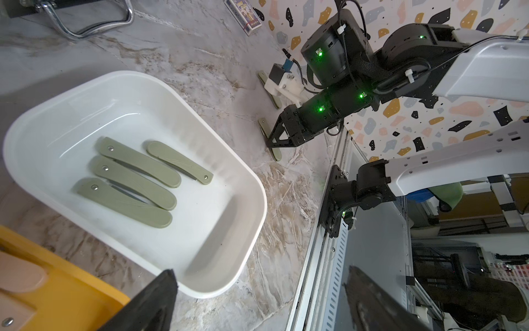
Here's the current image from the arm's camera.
fingertips to the white tub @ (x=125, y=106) along approach axis (inches): 7.1
the white tub offset left or right of the jaws (inches): left by 6.7
Fingers up or down in cam image for the white tub: up
